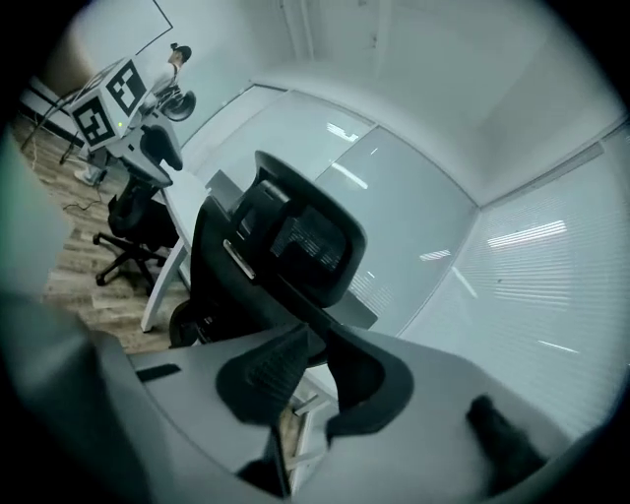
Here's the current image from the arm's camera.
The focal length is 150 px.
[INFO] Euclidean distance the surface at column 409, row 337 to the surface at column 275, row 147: 192.6cm
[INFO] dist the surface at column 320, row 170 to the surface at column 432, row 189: 99.2cm
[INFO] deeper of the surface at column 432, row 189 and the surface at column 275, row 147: the surface at column 275, row 147
